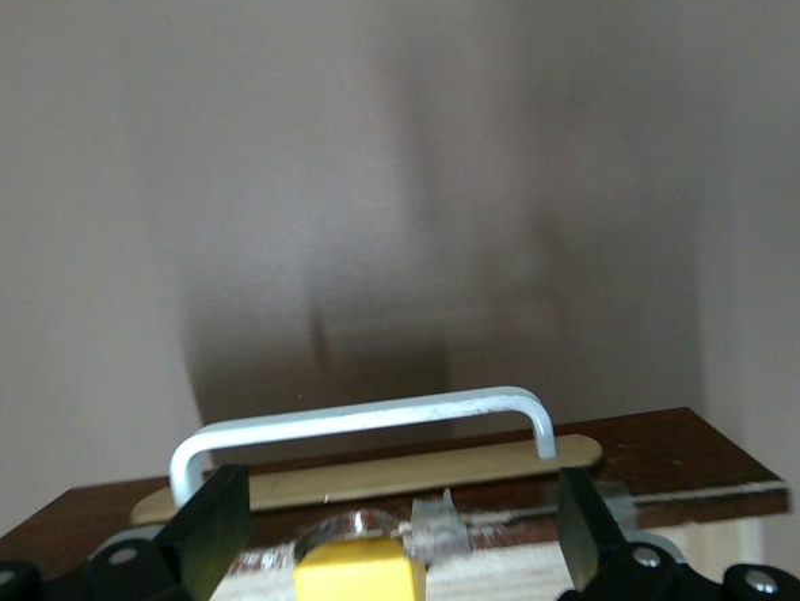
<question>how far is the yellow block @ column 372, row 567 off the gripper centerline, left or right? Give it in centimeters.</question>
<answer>left: 1.7</answer>
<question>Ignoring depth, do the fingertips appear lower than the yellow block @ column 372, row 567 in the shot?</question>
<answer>no</answer>
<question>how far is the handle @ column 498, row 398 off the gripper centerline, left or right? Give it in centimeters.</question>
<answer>right: 3.6</answer>
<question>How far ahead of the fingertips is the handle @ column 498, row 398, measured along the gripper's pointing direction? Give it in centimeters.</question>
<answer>6.2</answer>
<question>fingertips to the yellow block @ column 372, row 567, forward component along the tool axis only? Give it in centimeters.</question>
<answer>4.3</answer>
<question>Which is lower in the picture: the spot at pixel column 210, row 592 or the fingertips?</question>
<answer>the spot at pixel column 210, row 592</answer>
